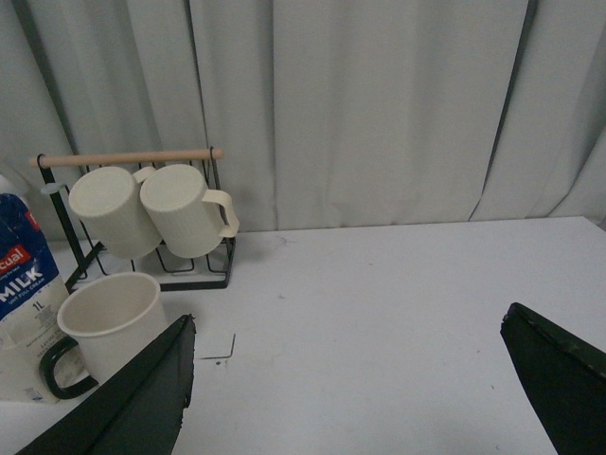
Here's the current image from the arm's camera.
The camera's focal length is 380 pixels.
Estimate how far from the lens the spot at 96,306 is. 40.1 cm
Give me the depth of the spot at 445,387. 38.4 cm
Tell me the distance from the viewpoint to the spot at 413,264. 56.9 cm
Calculate the distance from the spot at 96,306 to the spot at 413,264. 42.4 cm
Please tell me the depth of the spot at 238,70 as seen from the camera. 48.9 cm
distance from camera to the spot at 525,233? 64.1 cm
